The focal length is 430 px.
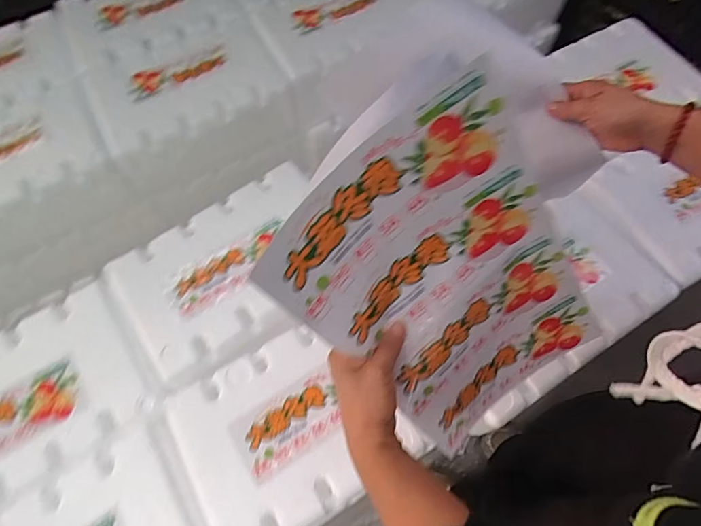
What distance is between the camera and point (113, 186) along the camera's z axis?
846 millimetres

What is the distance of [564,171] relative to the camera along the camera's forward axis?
21.49 inches

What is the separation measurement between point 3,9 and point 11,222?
2.746 feet

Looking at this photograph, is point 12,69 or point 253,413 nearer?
point 253,413

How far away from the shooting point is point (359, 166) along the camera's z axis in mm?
338

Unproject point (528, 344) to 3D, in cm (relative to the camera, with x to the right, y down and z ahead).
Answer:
(21.0, 9.7, 51.3)

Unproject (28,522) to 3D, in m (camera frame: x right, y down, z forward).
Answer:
(-0.431, 0.347, 0.582)

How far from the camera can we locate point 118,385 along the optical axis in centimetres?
65.3

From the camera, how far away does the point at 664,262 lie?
2.347 ft

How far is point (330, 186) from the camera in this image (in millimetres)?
334

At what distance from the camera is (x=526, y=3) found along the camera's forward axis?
3.480 feet

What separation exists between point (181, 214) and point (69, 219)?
0.23m

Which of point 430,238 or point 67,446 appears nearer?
point 430,238

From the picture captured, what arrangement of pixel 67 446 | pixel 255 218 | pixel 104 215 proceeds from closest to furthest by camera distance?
1. pixel 67 446
2. pixel 255 218
3. pixel 104 215

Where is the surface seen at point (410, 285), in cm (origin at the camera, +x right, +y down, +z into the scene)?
(5.8, 2.2, 41.9)

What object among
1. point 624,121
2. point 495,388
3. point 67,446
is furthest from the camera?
point 67,446

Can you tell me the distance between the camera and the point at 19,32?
932 mm

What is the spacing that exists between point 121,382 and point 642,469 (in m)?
0.72

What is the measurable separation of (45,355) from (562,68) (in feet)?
3.52

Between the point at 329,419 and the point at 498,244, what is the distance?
356mm

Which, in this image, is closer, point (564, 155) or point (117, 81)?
point (564, 155)

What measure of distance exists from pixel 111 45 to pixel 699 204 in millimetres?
1182

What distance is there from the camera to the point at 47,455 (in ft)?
2.01
